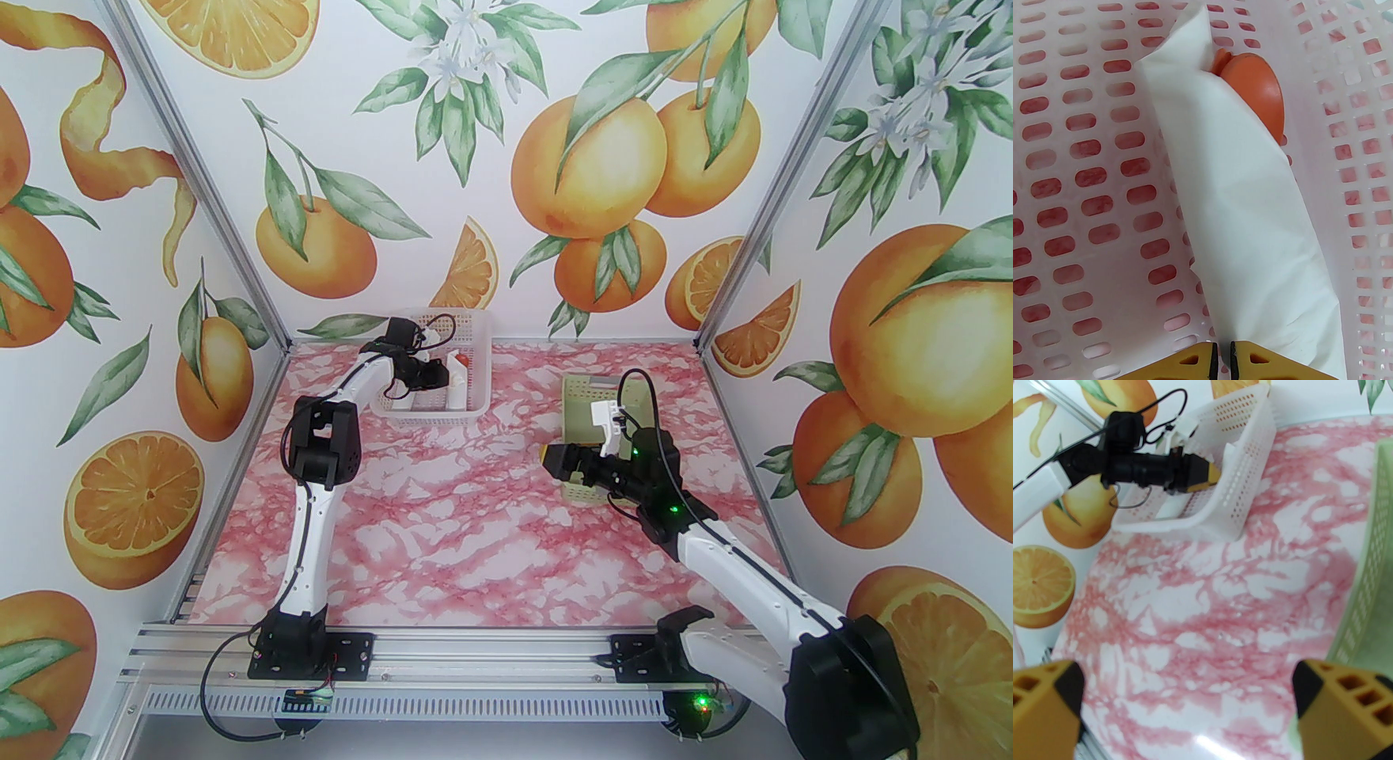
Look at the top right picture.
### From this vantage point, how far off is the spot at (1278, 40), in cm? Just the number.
13.5

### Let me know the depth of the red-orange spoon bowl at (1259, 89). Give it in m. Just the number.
0.111

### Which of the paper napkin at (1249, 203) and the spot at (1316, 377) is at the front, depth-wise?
spot at (1316, 377)

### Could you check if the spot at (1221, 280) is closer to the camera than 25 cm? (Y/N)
Y.

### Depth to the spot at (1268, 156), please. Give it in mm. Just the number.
104

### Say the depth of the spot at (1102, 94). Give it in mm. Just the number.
100

